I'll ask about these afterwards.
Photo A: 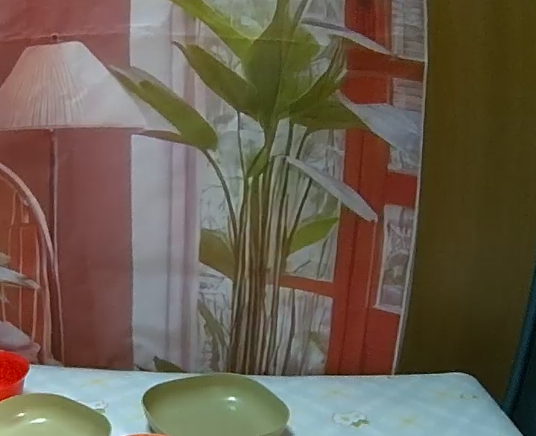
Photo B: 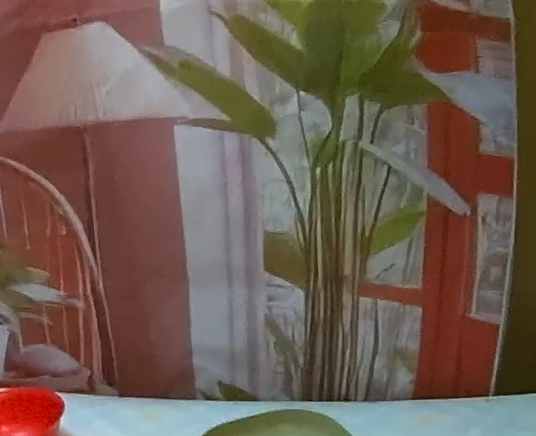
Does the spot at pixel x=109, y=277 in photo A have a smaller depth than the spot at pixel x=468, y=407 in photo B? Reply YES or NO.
NO

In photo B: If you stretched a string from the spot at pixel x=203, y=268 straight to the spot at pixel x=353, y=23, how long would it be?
34.1 cm

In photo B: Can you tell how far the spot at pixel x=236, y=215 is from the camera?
67.3 cm

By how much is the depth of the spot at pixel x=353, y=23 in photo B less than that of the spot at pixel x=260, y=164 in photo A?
16.4 cm

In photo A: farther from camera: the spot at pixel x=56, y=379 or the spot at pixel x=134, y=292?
the spot at pixel x=134, y=292

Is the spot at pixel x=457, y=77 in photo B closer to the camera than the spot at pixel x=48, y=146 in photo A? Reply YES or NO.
YES

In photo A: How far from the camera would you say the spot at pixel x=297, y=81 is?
76.0 cm

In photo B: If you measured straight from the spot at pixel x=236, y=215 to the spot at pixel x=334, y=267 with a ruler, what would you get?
12.8 cm

